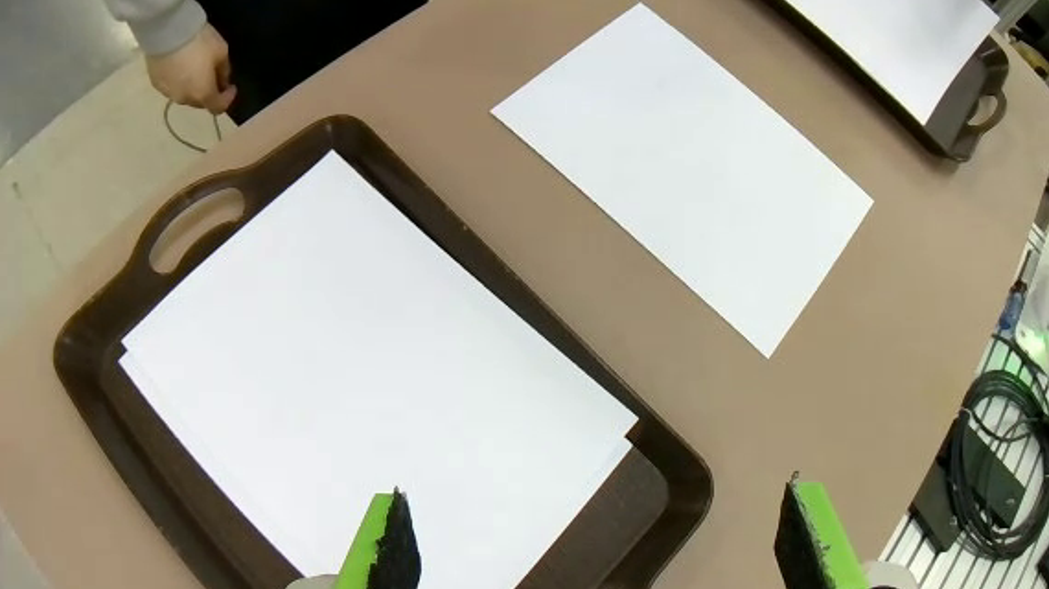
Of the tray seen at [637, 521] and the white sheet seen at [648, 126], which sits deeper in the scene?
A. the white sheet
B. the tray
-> A
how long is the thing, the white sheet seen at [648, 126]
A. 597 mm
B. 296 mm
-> B
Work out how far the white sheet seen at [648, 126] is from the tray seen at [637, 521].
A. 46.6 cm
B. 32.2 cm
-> B
